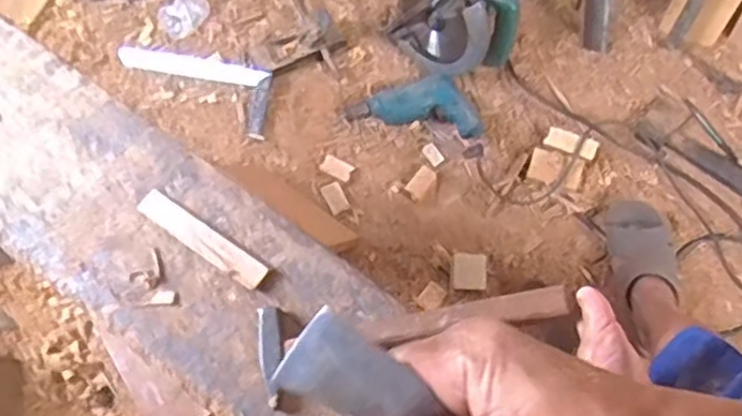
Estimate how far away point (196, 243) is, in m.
0.700
